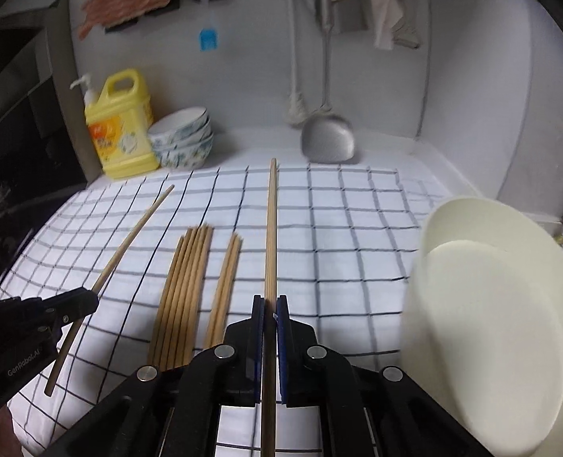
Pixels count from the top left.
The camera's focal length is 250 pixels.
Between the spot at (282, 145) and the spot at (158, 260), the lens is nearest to the spot at (158, 260).
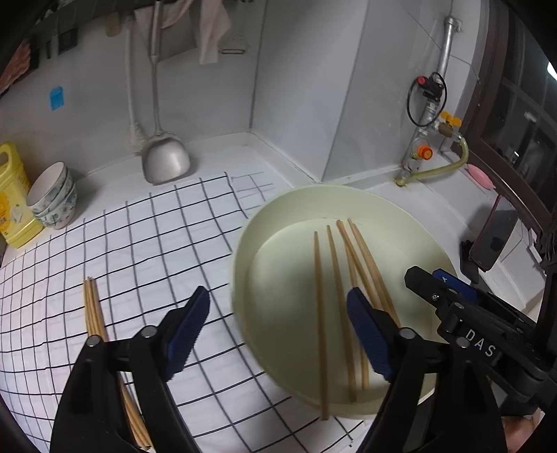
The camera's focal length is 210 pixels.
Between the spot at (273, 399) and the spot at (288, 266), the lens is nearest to the spot at (273, 399).
